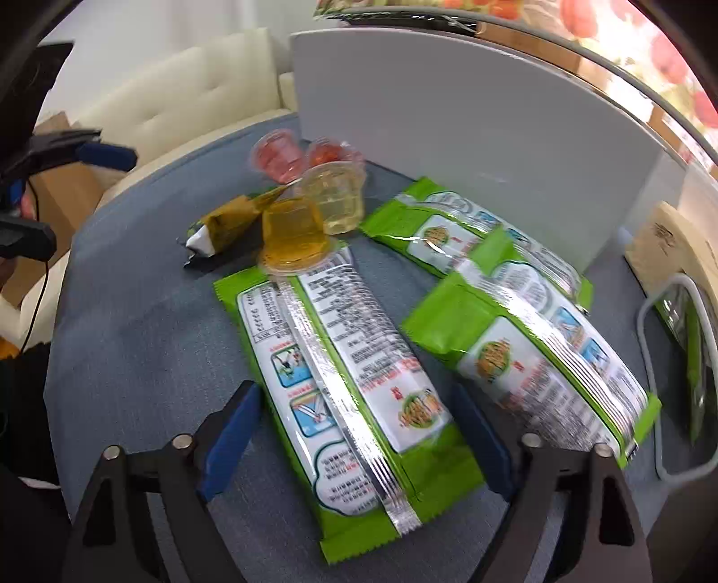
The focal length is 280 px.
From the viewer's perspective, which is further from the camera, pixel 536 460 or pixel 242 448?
pixel 242 448

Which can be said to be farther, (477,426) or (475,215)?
(475,215)

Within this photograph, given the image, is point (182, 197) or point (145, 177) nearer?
point (182, 197)

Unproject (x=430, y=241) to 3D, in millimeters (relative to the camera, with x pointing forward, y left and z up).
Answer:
(144, -42, 37)

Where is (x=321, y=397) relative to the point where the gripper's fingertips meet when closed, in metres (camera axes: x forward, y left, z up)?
(-0.026, 0.014, 0.002)

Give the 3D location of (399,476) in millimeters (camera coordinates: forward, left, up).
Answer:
(87, -16, -61)

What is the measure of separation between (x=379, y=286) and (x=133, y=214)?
0.262 metres

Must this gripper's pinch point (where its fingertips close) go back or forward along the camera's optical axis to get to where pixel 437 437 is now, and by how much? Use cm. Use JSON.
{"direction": "back", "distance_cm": 3.5}

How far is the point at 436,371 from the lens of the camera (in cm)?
12.3

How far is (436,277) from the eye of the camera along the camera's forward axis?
15.0 centimetres

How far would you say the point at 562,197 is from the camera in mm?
121

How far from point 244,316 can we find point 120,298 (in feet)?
0.408

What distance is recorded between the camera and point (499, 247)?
12.5cm

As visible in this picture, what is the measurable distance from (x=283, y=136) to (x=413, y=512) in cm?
24.7

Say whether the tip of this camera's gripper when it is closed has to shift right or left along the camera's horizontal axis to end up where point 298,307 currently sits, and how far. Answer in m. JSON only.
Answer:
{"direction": "left", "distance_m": 0.027}

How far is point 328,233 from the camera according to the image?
16.3 cm

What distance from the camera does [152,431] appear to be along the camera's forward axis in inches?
4.17

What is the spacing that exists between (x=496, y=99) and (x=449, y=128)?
4.1 cm

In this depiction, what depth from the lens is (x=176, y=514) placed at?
0.134 feet

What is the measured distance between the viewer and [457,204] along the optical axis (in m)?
0.161

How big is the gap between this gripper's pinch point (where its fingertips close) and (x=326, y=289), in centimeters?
4.8

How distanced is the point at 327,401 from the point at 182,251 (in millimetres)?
153

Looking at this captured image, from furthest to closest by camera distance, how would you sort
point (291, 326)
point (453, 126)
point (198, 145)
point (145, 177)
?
point (198, 145)
point (145, 177)
point (453, 126)
point (291, 326)

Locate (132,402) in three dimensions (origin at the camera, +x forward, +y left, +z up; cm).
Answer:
(11.3, 12.7, -5.3)

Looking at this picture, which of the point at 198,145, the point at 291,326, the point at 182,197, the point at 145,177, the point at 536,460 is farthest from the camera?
the point at 198,145

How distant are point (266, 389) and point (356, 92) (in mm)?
211

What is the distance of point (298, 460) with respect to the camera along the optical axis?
3.65 inches
